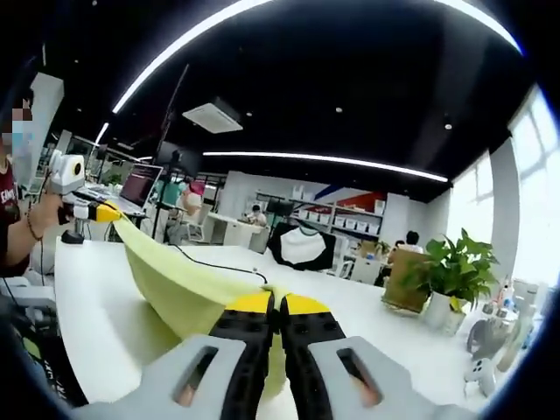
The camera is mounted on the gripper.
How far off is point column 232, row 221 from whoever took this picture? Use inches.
148.3 inches
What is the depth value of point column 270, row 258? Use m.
1.186 metres
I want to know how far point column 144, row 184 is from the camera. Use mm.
758 millimetres
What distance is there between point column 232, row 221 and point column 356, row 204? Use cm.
338.3 centimetres
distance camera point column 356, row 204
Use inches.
192.4 inches
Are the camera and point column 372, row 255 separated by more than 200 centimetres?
yes
